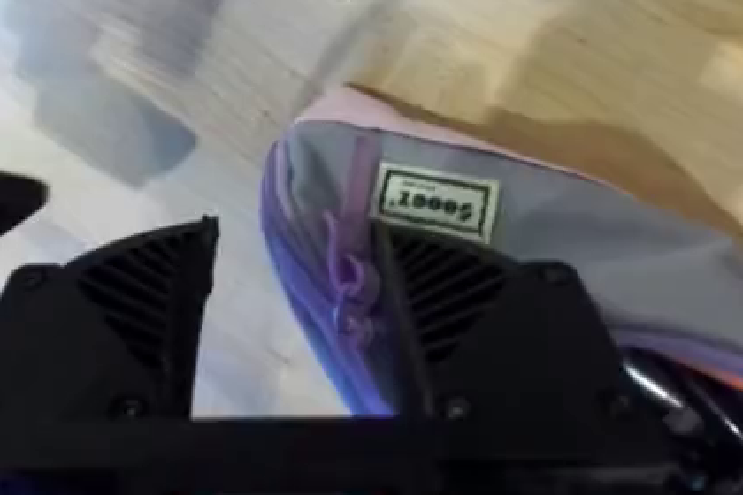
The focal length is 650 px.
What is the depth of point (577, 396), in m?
0.11
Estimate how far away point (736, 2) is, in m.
0.21
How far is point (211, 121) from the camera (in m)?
0.28
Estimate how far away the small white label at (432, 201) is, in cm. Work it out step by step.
Actual size ~ 4.3 cm
Edges: (375, 192), (497, 213)
Apparent size = sqrt((497 - 375)**2 + (213 - 192)**2) = 124 px
Depth = focal length * actual size / apparent size = 650 * 4.3 / 124 = 22.5 cm
